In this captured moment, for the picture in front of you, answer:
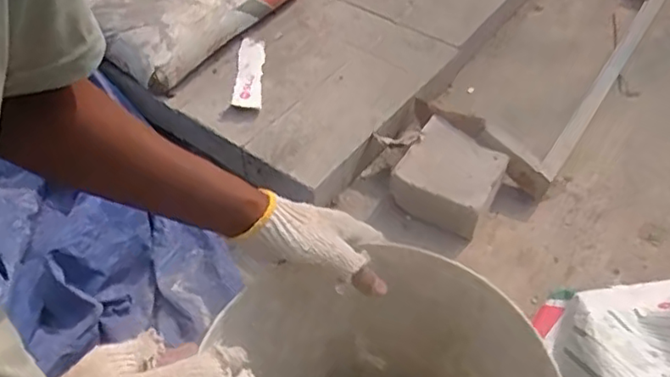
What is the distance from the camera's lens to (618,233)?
1.274 meters

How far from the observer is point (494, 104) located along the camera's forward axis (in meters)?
1.607

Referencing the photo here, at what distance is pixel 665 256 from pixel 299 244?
1.063 metres

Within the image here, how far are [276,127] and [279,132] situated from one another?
0.049 feet

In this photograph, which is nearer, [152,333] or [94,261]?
[152,333]

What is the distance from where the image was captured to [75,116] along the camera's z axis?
0.469 metres

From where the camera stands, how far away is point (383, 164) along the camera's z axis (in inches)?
55.68

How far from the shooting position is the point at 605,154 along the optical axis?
1488mm

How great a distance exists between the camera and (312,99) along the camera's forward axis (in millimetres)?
1515

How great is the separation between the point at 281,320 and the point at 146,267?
2.394 feet

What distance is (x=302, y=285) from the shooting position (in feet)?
2.035

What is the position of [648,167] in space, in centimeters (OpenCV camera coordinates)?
(73.2, -4.9, 144.8)

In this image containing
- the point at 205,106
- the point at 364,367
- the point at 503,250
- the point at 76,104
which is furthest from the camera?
the point at 205,106

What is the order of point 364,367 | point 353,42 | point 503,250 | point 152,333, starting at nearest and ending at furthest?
point 152,333 → point 364,367 → point 503,250 → point 353,42

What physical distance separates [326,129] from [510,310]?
3.020 ft

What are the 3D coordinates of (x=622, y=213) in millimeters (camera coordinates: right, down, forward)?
(615, 54, 1330)

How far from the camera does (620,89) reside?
164.4 cm

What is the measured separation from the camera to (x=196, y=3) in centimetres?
152.4

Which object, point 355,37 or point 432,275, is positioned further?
point 355,37

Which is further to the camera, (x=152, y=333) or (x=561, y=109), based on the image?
(x=561, y=109)

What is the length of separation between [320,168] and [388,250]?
716 millimetres

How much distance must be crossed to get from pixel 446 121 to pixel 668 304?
57.5 centimetres

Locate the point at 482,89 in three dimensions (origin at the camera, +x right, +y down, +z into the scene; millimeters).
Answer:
(392, -262, 1642)
